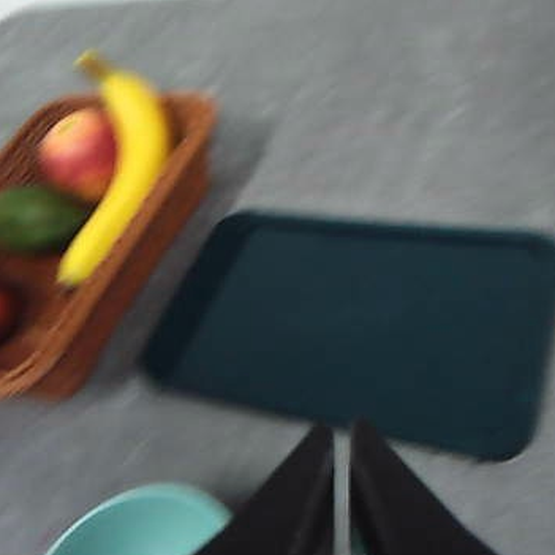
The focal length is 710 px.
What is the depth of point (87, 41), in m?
0.850
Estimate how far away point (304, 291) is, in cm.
49.4
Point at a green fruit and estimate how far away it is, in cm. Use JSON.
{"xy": [32, 218], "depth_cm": 54.6}
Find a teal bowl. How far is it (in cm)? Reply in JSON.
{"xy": [124, 547], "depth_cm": 38.6}
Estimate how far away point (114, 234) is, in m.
0.522
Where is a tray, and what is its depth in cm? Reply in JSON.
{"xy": [49, 358], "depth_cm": 44.1}
